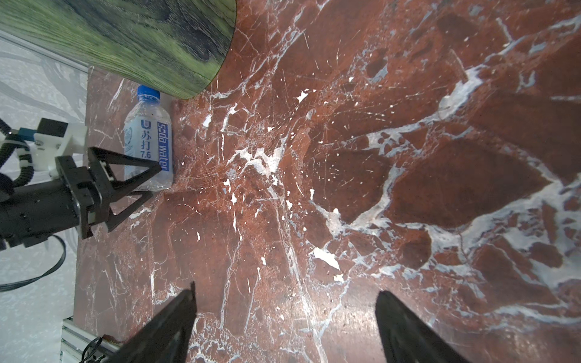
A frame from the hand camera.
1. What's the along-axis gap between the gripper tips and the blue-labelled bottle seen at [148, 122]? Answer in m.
Approximately 0.256 m.
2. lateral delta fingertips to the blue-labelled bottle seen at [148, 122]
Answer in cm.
Left 20.1 cm.
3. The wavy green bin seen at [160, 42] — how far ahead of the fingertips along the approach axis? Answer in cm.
Approximately 21.7 cm.
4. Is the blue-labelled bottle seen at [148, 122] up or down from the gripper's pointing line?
Up.
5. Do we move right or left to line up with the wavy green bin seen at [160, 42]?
Left.
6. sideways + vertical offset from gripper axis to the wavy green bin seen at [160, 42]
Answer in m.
Left 0.137 m, up 0.117 m.
